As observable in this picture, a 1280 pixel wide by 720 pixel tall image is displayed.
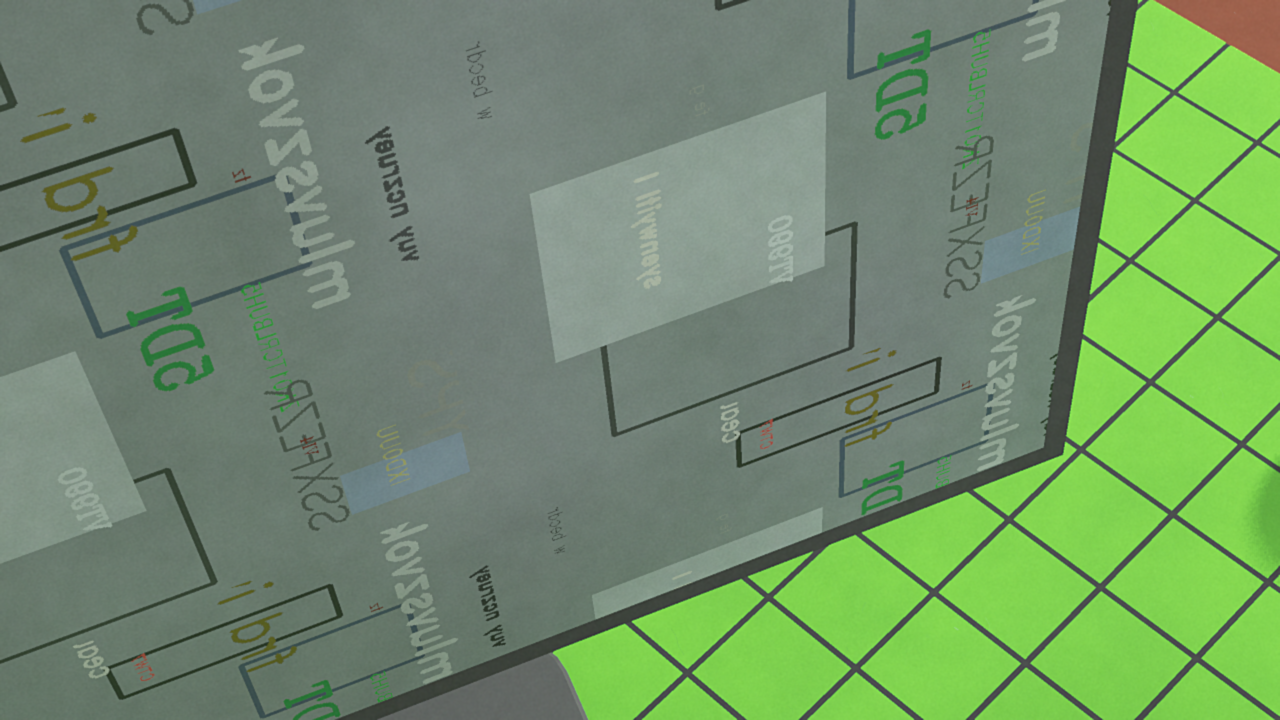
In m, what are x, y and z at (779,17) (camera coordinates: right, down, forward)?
(0.034, -0.084, 0.544)

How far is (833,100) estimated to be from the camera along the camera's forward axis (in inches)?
22.67

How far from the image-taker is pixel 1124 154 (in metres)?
1.035

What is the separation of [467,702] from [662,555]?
19.1cm

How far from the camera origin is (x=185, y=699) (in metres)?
0.672

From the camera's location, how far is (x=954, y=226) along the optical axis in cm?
64.0

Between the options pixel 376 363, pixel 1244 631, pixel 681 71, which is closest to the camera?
pixel 681 71

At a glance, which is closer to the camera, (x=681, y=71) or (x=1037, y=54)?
(x=681, y=71)

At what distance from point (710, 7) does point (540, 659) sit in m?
0.412

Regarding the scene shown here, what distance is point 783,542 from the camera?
0.740 metres

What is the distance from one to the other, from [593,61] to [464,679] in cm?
26.8

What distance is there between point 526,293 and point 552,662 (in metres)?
0.328

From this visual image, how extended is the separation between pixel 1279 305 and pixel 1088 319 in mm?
84

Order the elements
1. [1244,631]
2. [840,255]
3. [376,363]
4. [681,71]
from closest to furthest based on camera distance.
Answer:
[681,71] → [376,363] → [840,255] → [1244,631]

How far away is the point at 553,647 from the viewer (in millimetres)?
734

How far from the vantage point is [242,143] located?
0.506m

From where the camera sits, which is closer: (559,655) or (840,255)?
(840,255)

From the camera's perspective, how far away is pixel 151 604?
628 millimetres

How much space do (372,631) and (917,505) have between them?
194 mm

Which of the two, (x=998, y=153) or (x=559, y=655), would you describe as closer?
(x=998, y=153)

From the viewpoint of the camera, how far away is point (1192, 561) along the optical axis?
2.970 feet

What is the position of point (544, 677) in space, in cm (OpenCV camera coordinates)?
(-3.8, 12.5, 88.1)

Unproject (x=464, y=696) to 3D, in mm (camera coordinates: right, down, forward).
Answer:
(-69, 133, 878)
